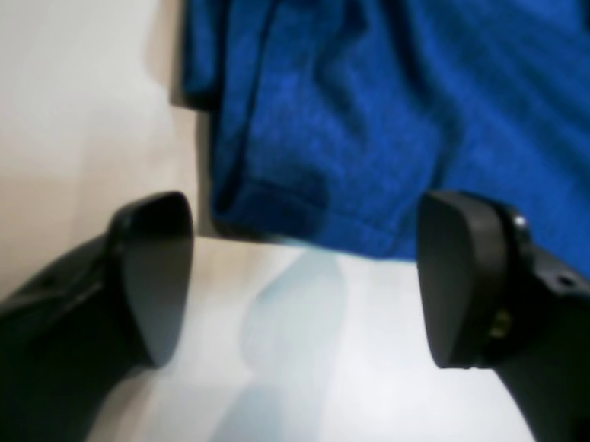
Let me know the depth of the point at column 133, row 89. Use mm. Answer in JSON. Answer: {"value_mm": 137}
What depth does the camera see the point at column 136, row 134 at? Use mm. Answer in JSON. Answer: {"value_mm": 135}
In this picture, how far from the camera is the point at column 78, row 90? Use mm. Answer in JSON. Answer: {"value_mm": 131}
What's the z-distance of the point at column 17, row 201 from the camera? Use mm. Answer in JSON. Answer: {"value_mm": 121}
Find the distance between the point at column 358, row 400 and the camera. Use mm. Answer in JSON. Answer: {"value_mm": 148}
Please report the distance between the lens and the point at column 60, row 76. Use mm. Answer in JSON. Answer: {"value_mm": 129}
